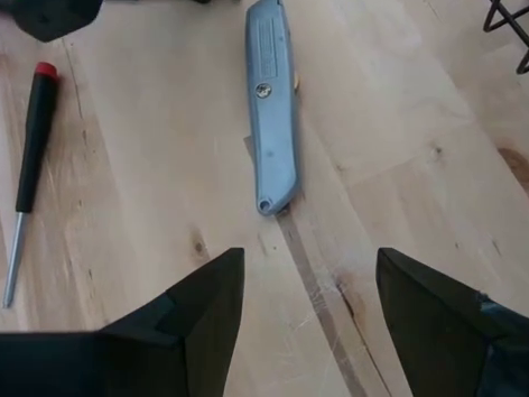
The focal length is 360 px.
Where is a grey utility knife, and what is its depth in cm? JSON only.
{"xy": [269, 56], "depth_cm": 22.4}
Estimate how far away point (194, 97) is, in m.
0.25
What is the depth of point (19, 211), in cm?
24.2
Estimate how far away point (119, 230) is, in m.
0.23
